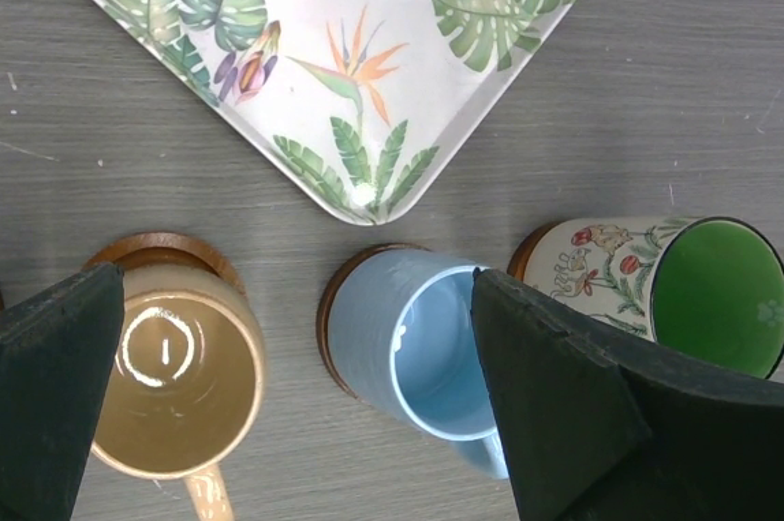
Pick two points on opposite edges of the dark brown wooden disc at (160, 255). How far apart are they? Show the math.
Physical span ≈ 7.6 cm
Edge pixels: (108, 246), (235, 268)
Span in the image = sqrt((235 - 108)^2 + (268 - 246)^2) = 129 px
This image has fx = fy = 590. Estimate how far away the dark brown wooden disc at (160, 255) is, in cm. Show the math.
Distance = focal length * physical span / span in the image = 590 * 7.6 / 129 = 34.8 cm
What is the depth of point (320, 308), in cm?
38.0
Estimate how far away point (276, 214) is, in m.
0.38
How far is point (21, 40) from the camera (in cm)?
34.1
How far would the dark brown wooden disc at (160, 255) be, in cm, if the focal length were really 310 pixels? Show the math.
Distance = focal length * physical span / span in the image = 310 * 7.6 / 129 = 18.3 cm
